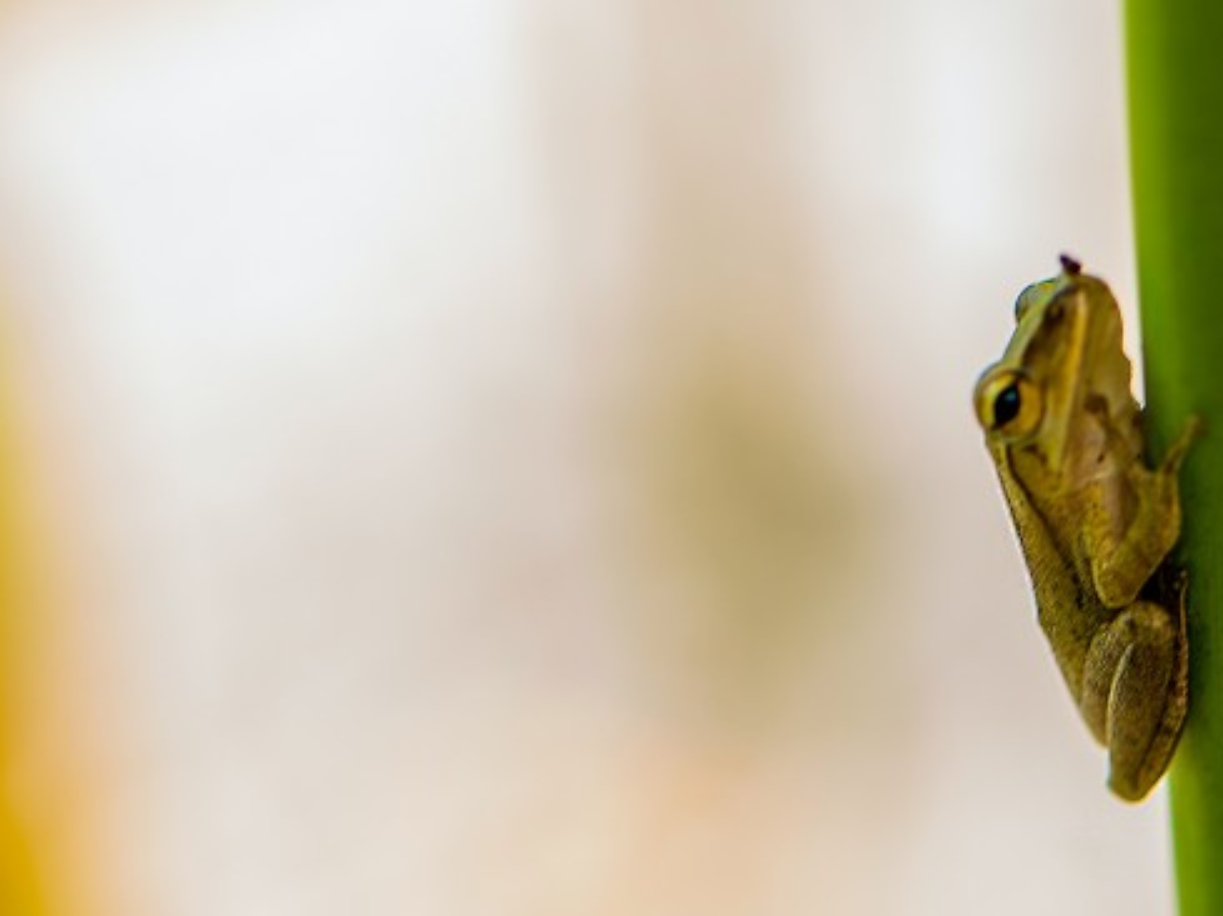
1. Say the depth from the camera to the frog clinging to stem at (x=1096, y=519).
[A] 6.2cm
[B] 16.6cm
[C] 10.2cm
[B]
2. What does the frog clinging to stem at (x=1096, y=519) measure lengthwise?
2.5cm.
